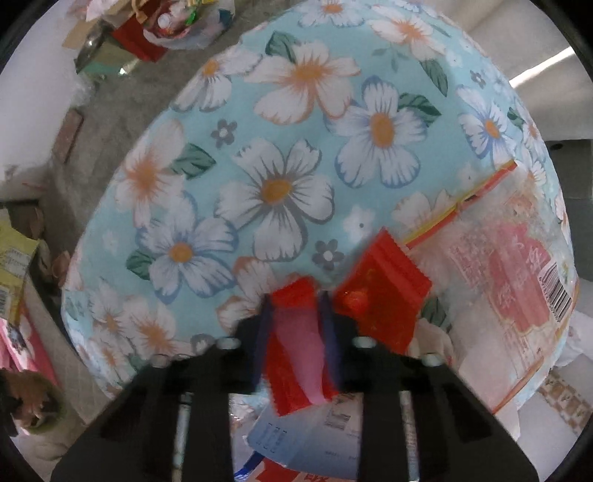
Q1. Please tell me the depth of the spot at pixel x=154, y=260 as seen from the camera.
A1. 12.7 cm

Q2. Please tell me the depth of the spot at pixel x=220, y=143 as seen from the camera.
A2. 11.5 cm

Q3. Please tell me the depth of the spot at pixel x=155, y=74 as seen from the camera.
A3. 59.9 cm

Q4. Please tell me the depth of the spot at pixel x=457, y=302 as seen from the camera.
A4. 11.8 cm

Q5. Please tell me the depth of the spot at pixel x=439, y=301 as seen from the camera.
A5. 11.8 cm

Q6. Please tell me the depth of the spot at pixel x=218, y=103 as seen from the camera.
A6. 11.2 cm

